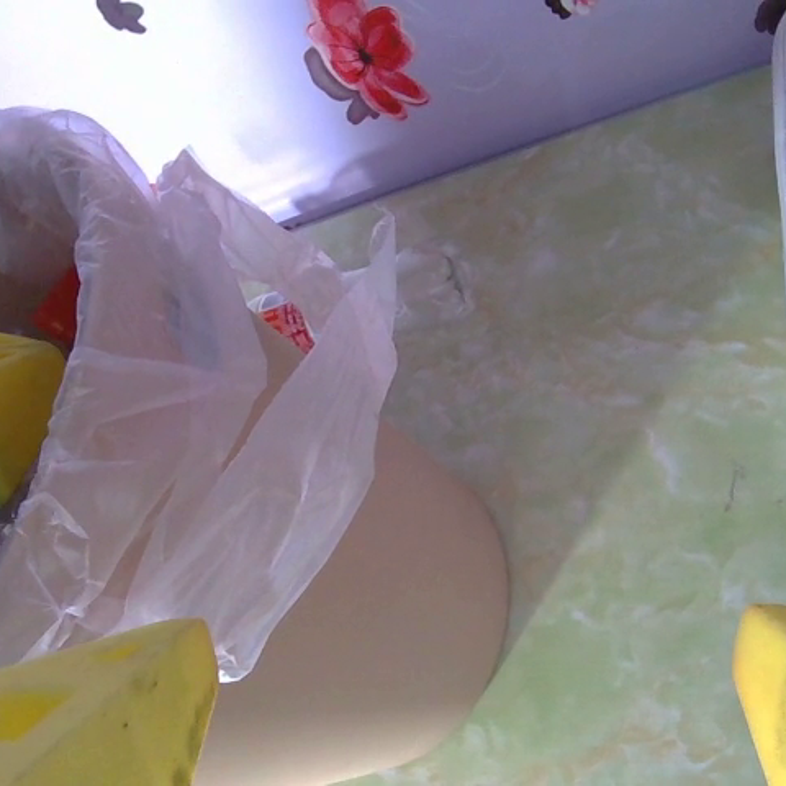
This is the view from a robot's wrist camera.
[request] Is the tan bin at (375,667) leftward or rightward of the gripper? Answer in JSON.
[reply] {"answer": "left"}
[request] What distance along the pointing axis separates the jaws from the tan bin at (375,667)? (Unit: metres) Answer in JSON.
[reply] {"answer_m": 0.11}
